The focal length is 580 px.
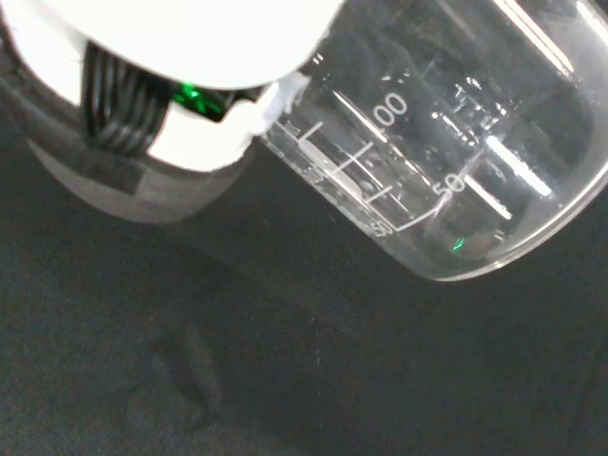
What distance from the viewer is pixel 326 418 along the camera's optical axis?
28.4cm

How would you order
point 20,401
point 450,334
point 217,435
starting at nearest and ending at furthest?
point 20,401, point 217,435, point 450,334

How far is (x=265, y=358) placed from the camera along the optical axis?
0.276m

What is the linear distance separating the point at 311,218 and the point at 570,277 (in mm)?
159

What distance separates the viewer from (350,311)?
29.1 centimetres

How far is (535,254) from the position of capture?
32.8 centimetres

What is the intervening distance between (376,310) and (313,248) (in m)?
0.046

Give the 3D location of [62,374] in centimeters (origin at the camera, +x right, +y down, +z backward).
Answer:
(-10.3, 6.2, -24.8)

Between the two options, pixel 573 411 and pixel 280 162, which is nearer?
pixel 280 162

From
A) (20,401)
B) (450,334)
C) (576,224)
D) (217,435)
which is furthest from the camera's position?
(576,224)

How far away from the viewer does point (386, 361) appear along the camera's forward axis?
11.65 inches

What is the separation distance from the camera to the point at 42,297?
0.810ft

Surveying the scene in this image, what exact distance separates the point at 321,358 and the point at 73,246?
0.126 meters

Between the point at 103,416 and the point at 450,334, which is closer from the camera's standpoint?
the point at 103,416

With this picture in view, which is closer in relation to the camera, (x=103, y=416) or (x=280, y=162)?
(x=103, y=416)

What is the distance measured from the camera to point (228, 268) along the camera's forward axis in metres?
0.273

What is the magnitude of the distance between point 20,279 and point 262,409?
4.78 inches

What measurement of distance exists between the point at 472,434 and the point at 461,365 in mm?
37

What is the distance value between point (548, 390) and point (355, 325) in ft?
0.402

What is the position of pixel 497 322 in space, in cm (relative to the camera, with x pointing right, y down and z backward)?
(10.4, 5.1, -31.8)

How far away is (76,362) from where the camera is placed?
0.250 meters

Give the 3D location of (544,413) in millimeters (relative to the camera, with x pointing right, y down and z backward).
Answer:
(132, 103, -324)

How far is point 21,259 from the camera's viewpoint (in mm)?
245
